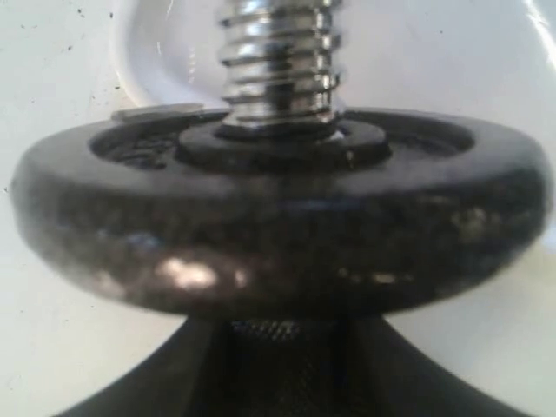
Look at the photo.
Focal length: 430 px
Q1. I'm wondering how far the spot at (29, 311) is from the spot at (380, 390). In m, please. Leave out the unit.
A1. 0.141

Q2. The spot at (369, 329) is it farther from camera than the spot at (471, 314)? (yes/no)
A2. No

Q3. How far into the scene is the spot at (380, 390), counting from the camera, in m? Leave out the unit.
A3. 0.064

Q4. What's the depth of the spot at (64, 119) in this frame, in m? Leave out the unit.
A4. 0.152

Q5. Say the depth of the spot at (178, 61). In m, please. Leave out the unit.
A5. 0.165

